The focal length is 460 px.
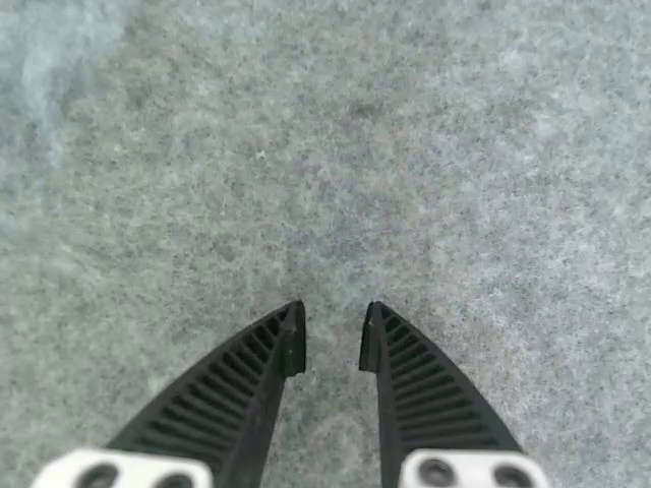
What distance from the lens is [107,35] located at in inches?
5.24

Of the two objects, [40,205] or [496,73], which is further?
[496,73]

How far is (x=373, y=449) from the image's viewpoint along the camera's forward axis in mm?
135

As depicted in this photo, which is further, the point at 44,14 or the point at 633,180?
the point at 633,180

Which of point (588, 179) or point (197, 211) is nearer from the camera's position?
point (197, 211)

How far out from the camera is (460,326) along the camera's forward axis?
14.3cm

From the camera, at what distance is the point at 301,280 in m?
0.136

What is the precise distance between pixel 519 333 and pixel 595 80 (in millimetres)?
91

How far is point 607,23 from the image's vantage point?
161mm

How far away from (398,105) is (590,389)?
11.0 cm

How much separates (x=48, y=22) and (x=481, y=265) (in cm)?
14.7

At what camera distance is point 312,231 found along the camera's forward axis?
138 mm

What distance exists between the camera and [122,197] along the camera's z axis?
0.130m

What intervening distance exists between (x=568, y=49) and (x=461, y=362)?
112mm

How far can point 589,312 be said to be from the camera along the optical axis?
0.491 feet

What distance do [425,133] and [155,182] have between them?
0.274 ft

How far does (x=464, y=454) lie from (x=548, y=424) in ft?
0.285

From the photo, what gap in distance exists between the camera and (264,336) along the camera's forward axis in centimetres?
11.4

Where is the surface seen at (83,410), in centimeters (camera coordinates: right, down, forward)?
(-6.8, 4.5, 12.5)

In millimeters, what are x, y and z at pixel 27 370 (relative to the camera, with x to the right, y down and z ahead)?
(-83, 34, 123)

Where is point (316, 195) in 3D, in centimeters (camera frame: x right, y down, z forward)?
(-0.6, -1.5, 13.9)
